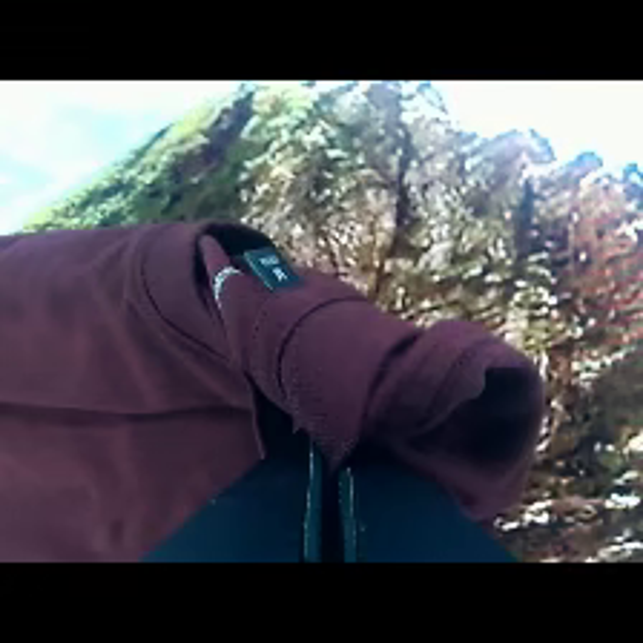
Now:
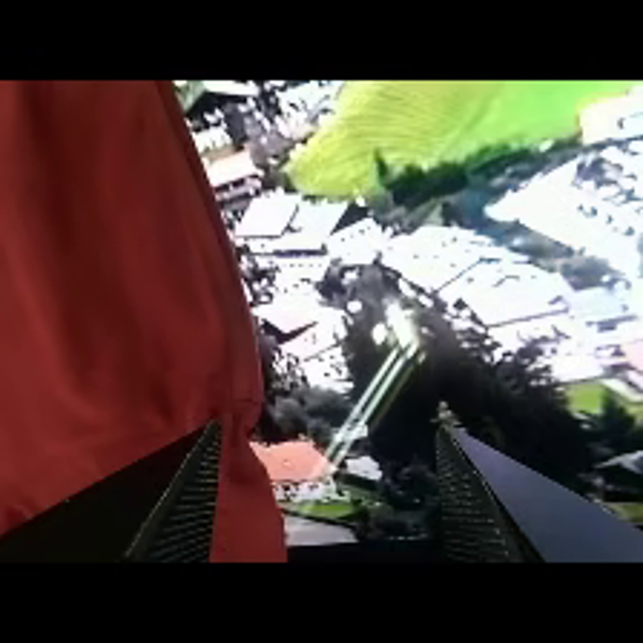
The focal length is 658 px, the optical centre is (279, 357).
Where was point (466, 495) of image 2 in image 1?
moved
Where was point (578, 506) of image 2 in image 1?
on the gripper
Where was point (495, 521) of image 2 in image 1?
on the gripper
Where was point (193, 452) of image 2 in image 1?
on the gripper
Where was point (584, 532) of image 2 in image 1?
on the gripper
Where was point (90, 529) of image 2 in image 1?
on the gripper
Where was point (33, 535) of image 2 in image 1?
on the gripper
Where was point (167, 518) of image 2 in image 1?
on the gripper
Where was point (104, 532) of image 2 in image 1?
on the gripper
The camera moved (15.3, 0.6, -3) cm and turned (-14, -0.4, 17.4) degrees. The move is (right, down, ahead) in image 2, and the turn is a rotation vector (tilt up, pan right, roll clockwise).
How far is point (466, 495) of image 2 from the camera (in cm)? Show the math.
In image 1: it moved, so can't triangulate
Estimated depth ≈ 15.1 cm
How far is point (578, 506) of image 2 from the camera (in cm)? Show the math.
In image 1: it moves with the camera, so can't triangulate
Estimated depth ≈ 12.3 cm
